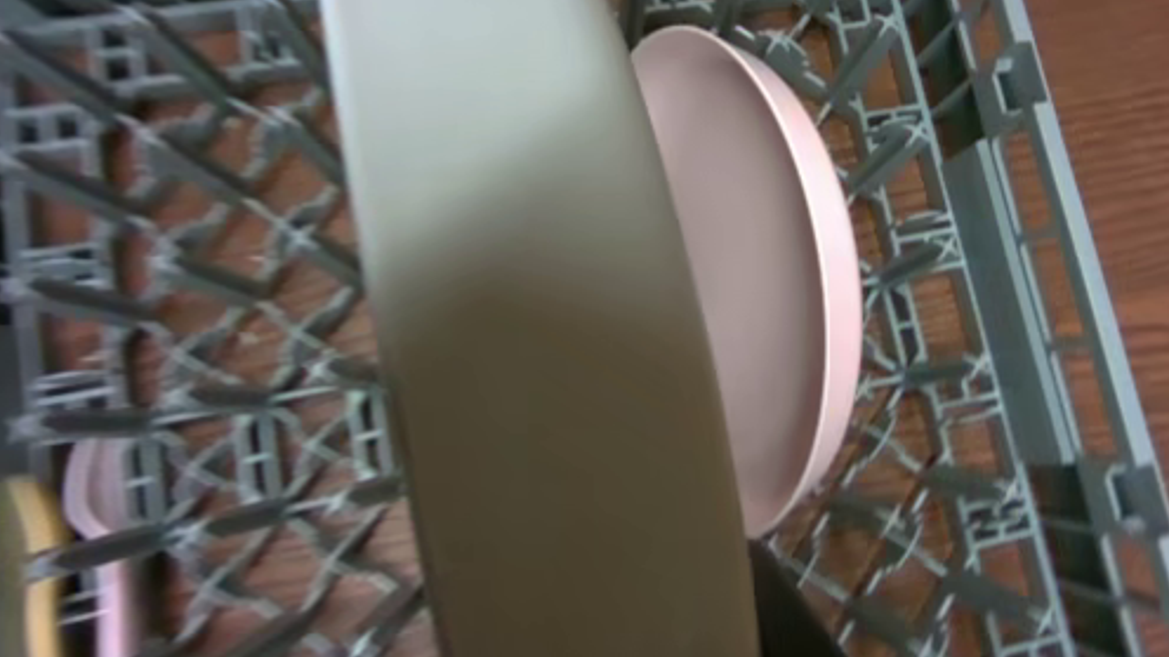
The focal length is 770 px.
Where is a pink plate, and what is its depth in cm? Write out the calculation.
Pixel: (797, 396)
Endpoints: (716, 38), (822, 473)
Span in pixels = √((822 − 716)² + (473 − 38)²) = 448 px
Actual span ≈ 13.6 cm
Depth = focal length × actual span ÷ span in pixels = 770 × 13.6 ÷ 448 = 23.4 cm
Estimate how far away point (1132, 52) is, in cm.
44.9
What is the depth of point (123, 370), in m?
0.36
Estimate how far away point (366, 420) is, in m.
0.37
